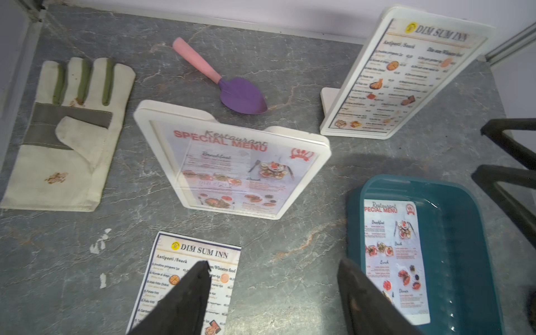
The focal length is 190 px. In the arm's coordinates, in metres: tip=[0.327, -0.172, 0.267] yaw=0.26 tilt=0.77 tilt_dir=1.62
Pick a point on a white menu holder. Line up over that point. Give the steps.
White menu holder: at (235, 170)
Where the gripper would land: (241, 236)
Error right in the picture ≈ -0.019 m
Error up in the picture ≈ 0.074 m
Picture right, in the arm's axes = (cos(yaw), sin(yaw)) = (cos(0.26), sin(0.26)) = (0.966, 0.257)
Picture up, in the arm's axes = (-sin(yaw), cos(yaw)) = (-0.257, 0.966)
Move = error right * picture right + error up * picture up = -0.019 * (0.966, 0.257) + 0.074 * (-0.257, 0.966) = (-0.037, 0.067) m
New position = tip + move = (0.327, -0.172) + (-0.037, 0.067) = (0.290, -0.105) m
Length of the move = sqrt((-0.037)^2 + 0.067^2) = 0.077 m
Already lined up (within 0.02 m)? 0.077 >= 0.02, so no
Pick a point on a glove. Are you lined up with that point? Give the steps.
Glove: at (66, 152)
Where the gripper would land: (241, 236)
Error right in the picture ≈ -0.295 m
Error up in the picture ≈ 0.126 m
Picture right, in the arm's axes = (cos(yaw), sin(yaw)) = (cos(0.26), sin(0.26)) = (0.966, 0.257)
Picture up, in the arm's axes = (-sin(yaw), cos(yaw)) = (-0.257, 0.966)
Move = error right * picture right + error up * picture up = -0.295 * (0.966, 0.257) + 0.126 * (-0.257, 0.966) = (-0.317, 0.046) m
New position = tip + move = (0.327, -0.172) + (-0.317, 0.046) = (0.010, -0.126) m
Length of the move = sqrt((-0.317)^2 + 0.046^2) = 0.320 m
Lined up (within 0.02 m)? 0.320 >= 0.02, so no
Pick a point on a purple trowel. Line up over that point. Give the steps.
Purple trowel: at (241, 95)
Where the gripper would land: (241, 236)
Error right in the picture ≈ -0.013 m
Error up in the picture ≈ 0.257 m
Picture right, in the arm's axes = (cos(yaw), sin(yaw)) = (cos(0.26), sin(0.26)) = (0.966, 0.257)
Picture up, in the arm's axes = (-sin(yaw), cos(yaw)) = (-0.257, 0.966)
Move = error right * picture right + error up * picture up = -0.013 * (0.966, 0.257) + 0.257 * (-0.257, 0.966) = (-0.079, 0.245) m
New position = tip + move = (0.327, -0.172) + (-0.079, 0.245) = (0.248, 0.073) m
Length of the move = sqrt((-0.079)^2 + 0.245^2) = 0.257 m
Already lined up (within 0.02 m)? 0.257 >= 0.02, so no
